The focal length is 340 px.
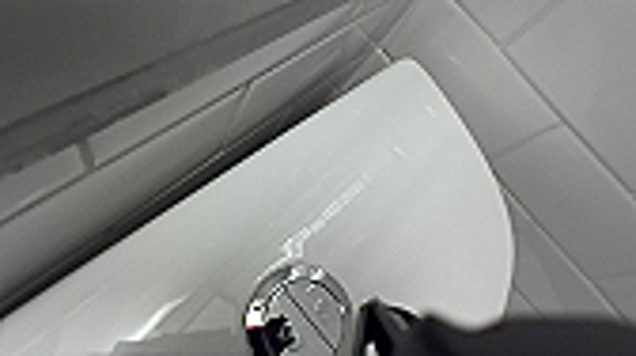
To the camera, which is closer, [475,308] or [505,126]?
[475,308]

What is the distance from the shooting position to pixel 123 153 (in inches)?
5.55

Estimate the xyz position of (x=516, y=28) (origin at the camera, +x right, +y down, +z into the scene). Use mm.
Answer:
(160, -125, 265)

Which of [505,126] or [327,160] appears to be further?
[505,126]

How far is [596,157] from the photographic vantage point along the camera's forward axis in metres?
0.278

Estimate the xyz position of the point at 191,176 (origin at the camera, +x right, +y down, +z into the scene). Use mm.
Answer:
(-87, -8, 243)

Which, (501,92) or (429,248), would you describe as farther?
(501,92)

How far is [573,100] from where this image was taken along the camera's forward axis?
0.267 m

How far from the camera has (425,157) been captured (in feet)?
0.857

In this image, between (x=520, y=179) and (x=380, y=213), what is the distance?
0.626 feet

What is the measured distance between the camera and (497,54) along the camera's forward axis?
0.284 m

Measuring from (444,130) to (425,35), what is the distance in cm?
9.9

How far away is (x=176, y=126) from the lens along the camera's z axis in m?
0.159

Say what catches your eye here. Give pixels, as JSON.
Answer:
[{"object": "chrome-ringed flush button", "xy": [297, 308]}]

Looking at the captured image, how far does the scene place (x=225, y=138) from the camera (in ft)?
0.765

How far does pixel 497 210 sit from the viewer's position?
10.78 inches

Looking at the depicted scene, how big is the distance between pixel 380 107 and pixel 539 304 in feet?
1.064

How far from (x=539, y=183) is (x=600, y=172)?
4.7 cm
